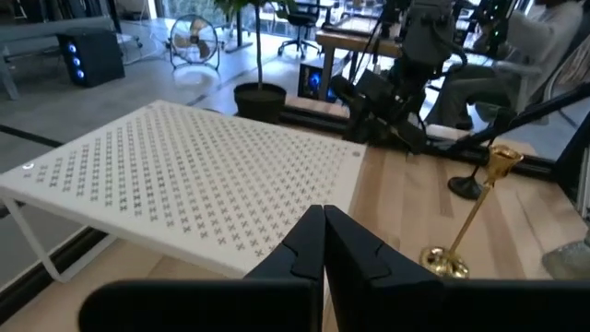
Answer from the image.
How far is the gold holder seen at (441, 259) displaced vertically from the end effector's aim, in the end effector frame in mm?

Down by 214 millimetres

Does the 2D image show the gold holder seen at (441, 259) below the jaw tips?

Yes

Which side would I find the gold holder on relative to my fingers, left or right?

Right

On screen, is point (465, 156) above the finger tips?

Yes

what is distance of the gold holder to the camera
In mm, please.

Approx. 430 millimetres

